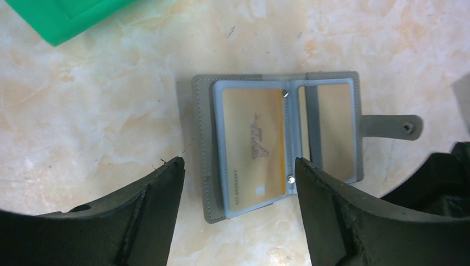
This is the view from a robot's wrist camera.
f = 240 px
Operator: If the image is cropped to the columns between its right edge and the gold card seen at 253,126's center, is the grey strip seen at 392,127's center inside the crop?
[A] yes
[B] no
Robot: [A]
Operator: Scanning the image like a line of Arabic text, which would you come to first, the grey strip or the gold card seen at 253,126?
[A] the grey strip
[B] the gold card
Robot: [A]
